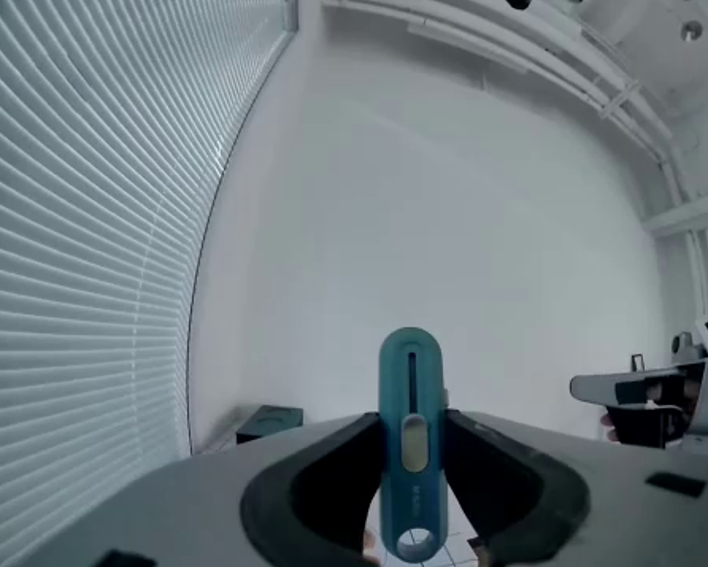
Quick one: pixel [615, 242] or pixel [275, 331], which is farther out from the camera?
pixel [615, 242]
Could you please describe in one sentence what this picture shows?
A gripper with dark fingers holds a teal utility knife upright in a room with a plain pale wall, horizontal window blinds on the left and pipes near the ceiling.
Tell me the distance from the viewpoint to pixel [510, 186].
39.5 inches from the camera.
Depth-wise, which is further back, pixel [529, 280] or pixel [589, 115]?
Pixel [589, 115].
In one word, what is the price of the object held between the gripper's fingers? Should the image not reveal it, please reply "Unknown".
Unknown
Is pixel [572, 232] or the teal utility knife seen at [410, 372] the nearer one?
The teal utility knife seen at [410, 372] is nearer the lens.
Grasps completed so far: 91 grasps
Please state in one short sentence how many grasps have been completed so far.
So far, 91 grasps have been completed.
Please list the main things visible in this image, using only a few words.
Utility knife, gripper, window blinds, wall, pipes, dark box.
